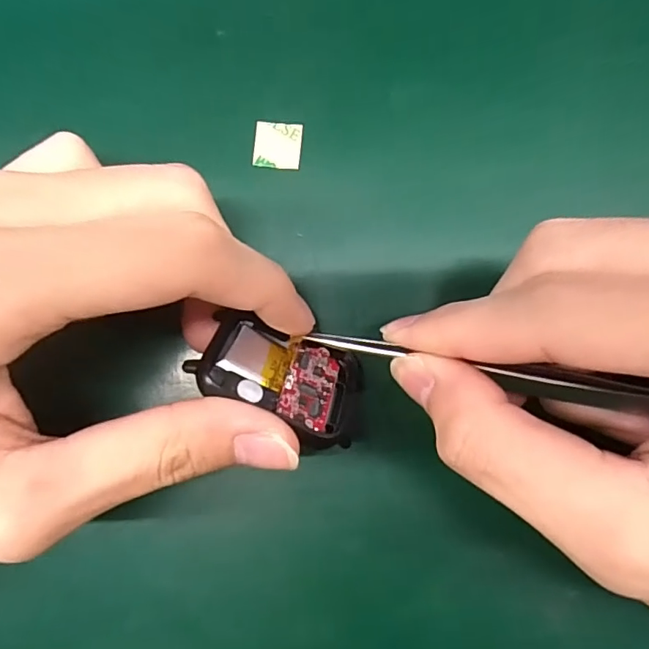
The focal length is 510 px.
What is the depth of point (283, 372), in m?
0.142
